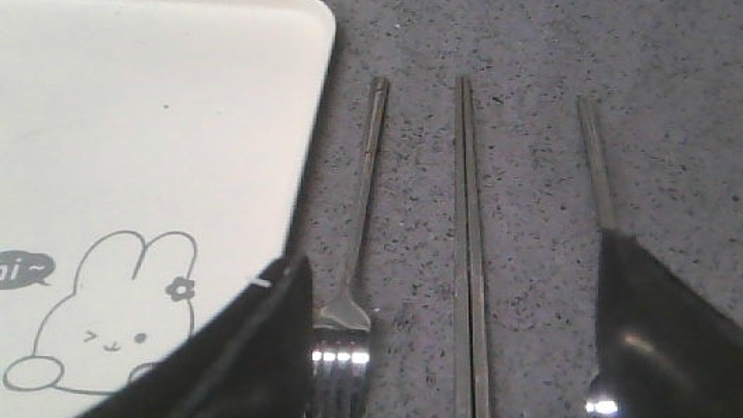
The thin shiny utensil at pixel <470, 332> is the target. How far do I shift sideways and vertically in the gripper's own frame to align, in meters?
0.006 meters to the right and 0.112 meters down
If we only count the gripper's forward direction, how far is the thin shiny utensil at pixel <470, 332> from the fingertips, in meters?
0.136 meters
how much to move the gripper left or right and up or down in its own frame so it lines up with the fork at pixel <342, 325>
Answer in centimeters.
4.6 centimeters to the left and 11.0 centimeters down
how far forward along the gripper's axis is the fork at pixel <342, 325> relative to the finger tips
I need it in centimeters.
13.7 centimeters
